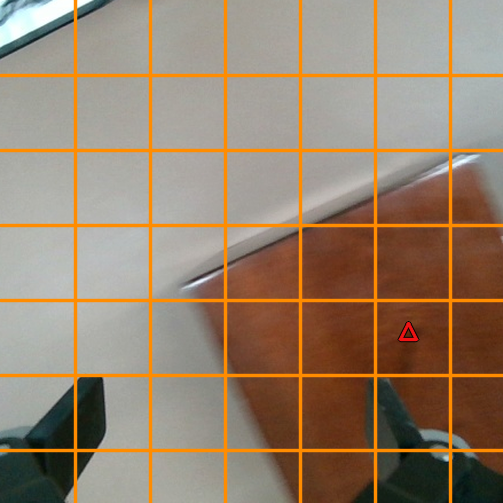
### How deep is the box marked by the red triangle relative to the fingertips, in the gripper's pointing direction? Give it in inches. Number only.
7.9

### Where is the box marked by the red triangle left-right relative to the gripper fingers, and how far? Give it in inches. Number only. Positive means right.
5.2

